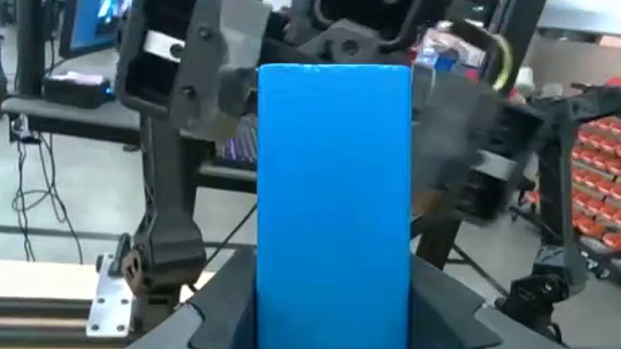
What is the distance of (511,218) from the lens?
13.194 ft

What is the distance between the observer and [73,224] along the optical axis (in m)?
2.295

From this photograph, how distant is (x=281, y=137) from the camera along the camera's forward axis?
0.269 feet

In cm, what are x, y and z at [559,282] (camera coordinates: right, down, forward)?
(39.2, 17.2, 70.6)

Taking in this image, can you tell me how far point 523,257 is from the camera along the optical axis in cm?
330.3

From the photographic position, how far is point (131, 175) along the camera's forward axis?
121.75 inches

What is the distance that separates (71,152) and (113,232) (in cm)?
125.5

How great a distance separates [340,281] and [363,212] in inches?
0.54

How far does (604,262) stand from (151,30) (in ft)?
12.571

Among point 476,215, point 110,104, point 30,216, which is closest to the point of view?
point 476,215

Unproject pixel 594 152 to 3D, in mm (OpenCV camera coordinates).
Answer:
(2274, -171, 3684)

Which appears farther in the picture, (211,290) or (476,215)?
(476,215)

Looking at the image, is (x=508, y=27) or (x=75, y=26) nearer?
(x=508, y=27)

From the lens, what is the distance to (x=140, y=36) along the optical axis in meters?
0.182

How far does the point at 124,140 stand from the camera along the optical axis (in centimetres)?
94.2

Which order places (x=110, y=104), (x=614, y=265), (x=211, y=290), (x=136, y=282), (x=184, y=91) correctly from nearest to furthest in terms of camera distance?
(x=211, y=290) → (x=184, y=91) → (x=136, y=282) → (x=110, y=104) → (x=614, y=265)

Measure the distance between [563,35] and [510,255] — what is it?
7.049 ft

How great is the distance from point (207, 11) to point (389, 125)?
0.115 metres

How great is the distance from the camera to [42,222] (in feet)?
7.360

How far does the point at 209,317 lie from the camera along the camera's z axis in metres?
0.069

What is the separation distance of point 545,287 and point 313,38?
2.230ft

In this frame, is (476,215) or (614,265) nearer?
(476,215)

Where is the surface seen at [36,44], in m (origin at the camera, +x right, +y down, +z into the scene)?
(-0.596, -0.283, 0.915)
